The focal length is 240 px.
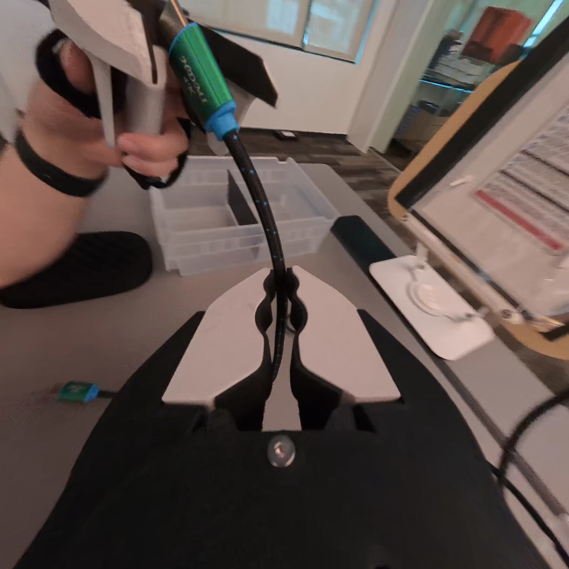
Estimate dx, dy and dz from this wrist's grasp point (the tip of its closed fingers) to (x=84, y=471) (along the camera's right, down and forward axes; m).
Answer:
(-0.041, 0.047, -0.094)

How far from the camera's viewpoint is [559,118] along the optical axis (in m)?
0.274

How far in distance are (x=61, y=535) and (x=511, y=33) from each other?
4.433m

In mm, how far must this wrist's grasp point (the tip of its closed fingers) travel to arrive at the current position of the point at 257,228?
235

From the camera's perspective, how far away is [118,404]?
63 millimetres

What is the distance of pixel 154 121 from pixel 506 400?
577 millimetres

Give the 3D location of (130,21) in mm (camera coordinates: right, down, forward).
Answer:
(-53, -91, 83)

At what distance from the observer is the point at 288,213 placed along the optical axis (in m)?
0.569

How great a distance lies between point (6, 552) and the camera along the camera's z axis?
19.2 cm

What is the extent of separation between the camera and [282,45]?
7.558ft

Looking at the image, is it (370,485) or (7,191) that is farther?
(7,191)

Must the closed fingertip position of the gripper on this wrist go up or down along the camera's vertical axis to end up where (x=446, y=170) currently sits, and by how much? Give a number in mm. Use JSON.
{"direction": "up", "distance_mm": 166}

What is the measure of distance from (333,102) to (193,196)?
321.1cm

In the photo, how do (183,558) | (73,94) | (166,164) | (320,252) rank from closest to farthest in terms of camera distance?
1. (183,558)
2. (73,94)
3. (166,164)
4. (320,252)

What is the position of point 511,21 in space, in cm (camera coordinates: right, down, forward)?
(236.4, -274.0, 248.4)

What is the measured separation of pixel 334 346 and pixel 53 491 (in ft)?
1.031

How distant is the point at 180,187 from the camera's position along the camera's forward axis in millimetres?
470

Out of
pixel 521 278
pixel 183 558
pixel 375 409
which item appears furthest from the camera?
pixel 521 278

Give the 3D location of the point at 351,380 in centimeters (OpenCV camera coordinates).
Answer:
(1.9, 2.7, 6.9)

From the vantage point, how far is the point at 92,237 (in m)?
0.382

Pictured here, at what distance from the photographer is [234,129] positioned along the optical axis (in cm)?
10.0

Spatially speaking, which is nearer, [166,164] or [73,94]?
[73,94]

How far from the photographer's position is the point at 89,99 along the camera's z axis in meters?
0.143

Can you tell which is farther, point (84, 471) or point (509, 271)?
point (509, 271)

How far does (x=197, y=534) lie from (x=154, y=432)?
0.081 ft

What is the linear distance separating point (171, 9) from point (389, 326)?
0.441 m

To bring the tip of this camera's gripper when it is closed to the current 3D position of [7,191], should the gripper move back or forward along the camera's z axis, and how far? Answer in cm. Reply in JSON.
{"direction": "forward", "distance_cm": 10.0}
